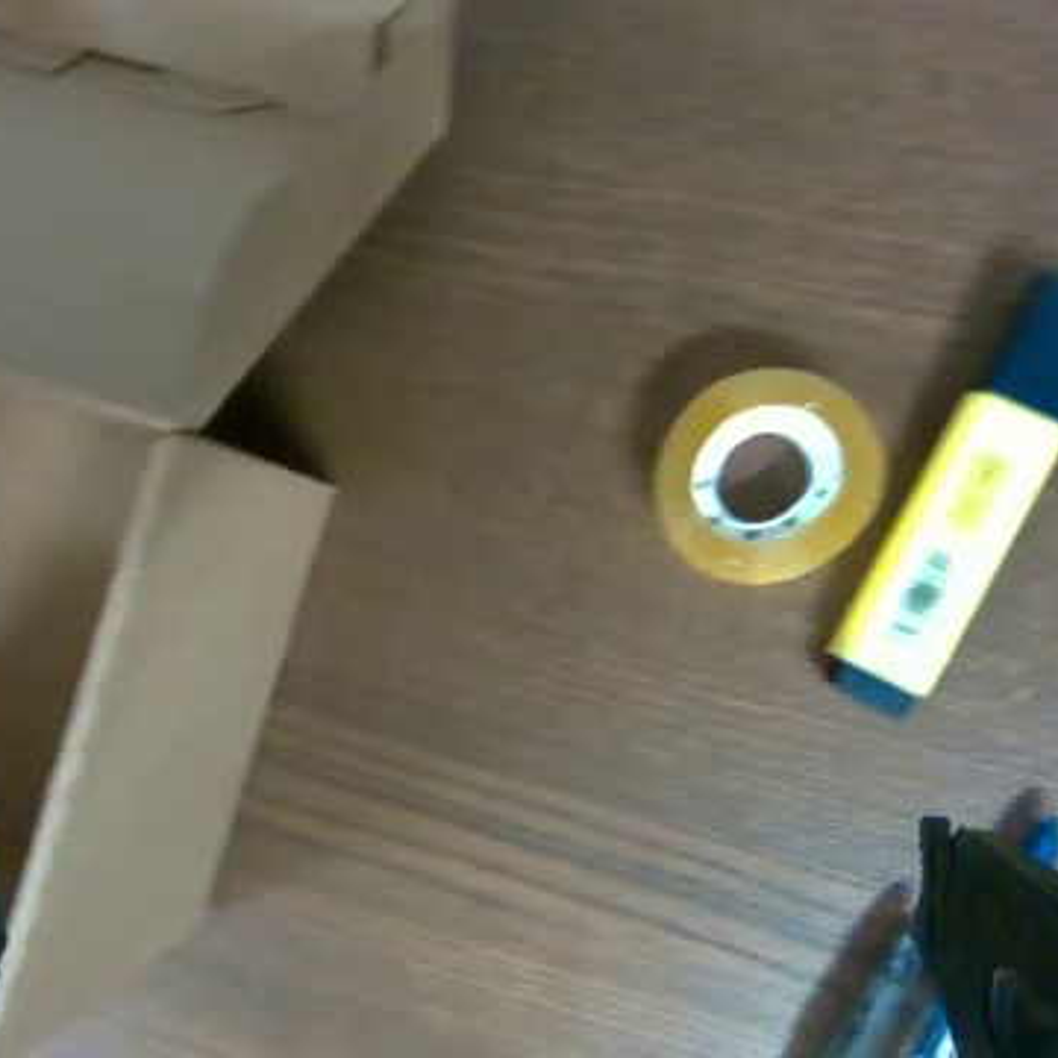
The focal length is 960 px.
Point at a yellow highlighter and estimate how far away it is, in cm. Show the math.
Position in the image: (1009, 430)
Endpoints: (928, 466), (1023, 518)
Apparent size = sqrt((1023 - 928)^2 + (518 - 466)^2) = 108 px
Actual size: about 2.6 cm
Distance from the camera = focal length * actual size / apparent size = 960 * 2.6 / 108 = 23.1 cm
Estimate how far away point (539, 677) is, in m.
0.269
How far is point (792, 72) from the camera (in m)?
0.266
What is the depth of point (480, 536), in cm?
27.4
